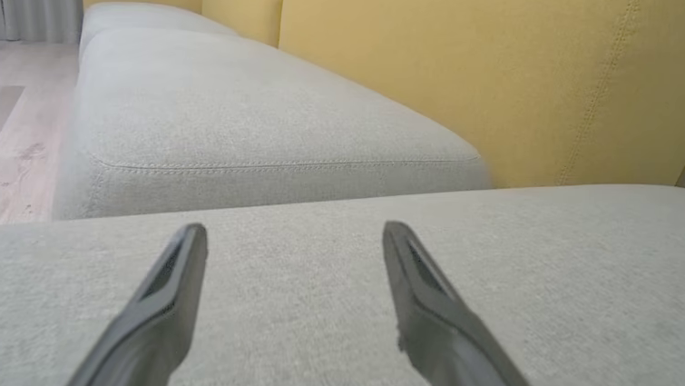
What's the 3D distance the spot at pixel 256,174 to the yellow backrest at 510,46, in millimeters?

About 455 mm

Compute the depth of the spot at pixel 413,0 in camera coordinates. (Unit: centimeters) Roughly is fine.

About 88 cm

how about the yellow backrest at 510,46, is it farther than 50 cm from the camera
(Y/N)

Y

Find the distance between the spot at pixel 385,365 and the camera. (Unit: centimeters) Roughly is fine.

About 16 cm

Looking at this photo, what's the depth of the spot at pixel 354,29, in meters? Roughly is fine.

About 1.07 m

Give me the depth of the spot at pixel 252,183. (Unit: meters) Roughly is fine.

About 0.46 m

